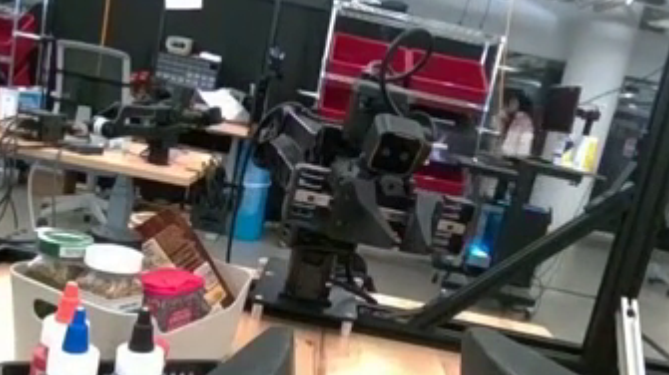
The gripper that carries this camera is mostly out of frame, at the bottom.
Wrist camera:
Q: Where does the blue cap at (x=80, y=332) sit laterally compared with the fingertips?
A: 148 millimeters left
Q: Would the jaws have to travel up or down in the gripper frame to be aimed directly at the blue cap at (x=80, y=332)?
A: Down
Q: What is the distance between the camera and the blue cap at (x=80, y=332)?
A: Approx. 365 millimeters
